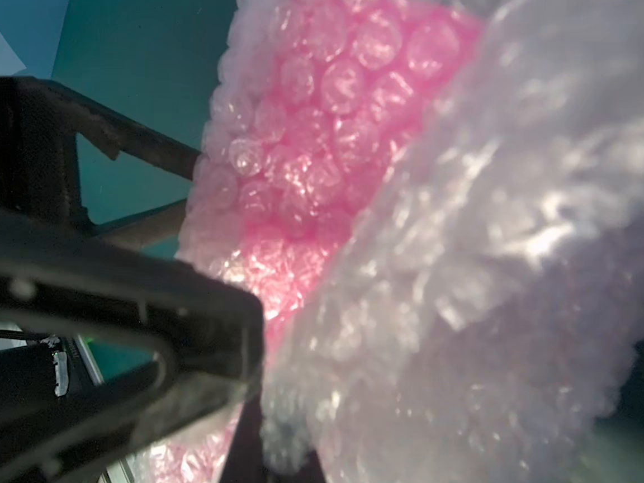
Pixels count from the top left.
[request] Point 308,425 — depth?
[A] 11 millimetres [B] 85 millimetres [C] 21 millimetres [D] 42 millimetres
[reply] B
[request] What distance is point 61,326 from the camera at?
[A] 59 millimetres [B] 149 millimetres [C] 37 millimetres [D] 94 millimetres
[reply] A
[request] If you measured straight from point 585,453 to point 58,91 with a ruler, what would you get?
[A] 186 millimetres [B] 126 millimetres [C] 401 millimetres [D] 273 millimetres
[reply] A
[request] Quick one: depth of point 285,459?
[A] 171 millimetres [B] 74 millimetres [C] 260 millimetres [D] 112 millimetres
[reply] B
[request] Depth-wise, which is further back, point 585,453 or point 58,91?
[A] point 58,91 [B] point 585,453
[reply] B
